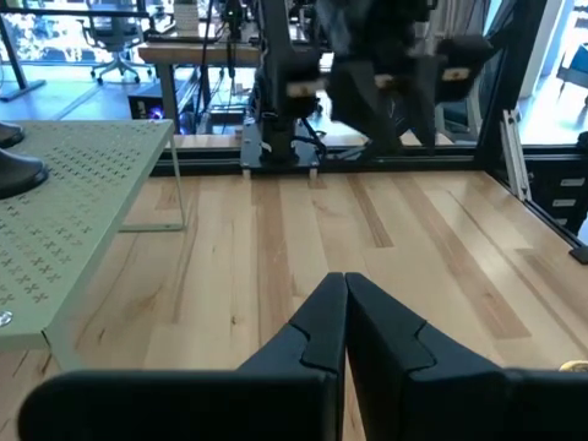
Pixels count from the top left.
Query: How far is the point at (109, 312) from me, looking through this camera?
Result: It's roughly 40.3cm from the lens.
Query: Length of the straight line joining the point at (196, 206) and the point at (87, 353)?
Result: roughly 27.4cm
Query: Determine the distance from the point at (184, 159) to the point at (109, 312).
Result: About 36.6cm apart.
